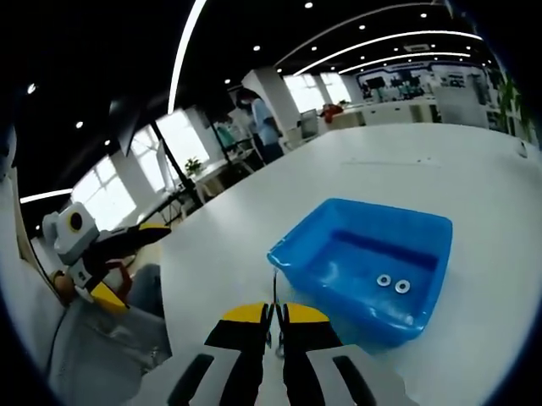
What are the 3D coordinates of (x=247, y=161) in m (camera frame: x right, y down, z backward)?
(-0.345, -0.746, -2.357)

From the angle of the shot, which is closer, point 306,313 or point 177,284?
point 306,313

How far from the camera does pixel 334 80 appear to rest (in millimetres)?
4703

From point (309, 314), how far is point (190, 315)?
0.221 meters

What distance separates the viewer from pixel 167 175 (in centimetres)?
72.7

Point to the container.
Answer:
(339, 245)

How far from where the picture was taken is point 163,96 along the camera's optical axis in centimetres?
263.0

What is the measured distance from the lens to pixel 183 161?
384.6 centimetres

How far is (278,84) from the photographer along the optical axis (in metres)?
3.415

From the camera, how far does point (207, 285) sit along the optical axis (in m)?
0.269

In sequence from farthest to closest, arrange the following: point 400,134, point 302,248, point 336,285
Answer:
point 400,134 > point 302,248 > point 336,285

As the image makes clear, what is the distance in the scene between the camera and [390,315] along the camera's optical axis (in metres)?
0.117

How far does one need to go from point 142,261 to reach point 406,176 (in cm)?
385.3

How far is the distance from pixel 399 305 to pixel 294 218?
242mm

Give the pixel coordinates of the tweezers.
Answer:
(275, 288)

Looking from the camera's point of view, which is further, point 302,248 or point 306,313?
point 302,248

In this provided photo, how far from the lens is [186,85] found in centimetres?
274.3

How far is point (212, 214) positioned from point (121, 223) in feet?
14.581

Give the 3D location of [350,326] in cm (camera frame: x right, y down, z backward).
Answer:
(7.2, 10.2, -13.3)
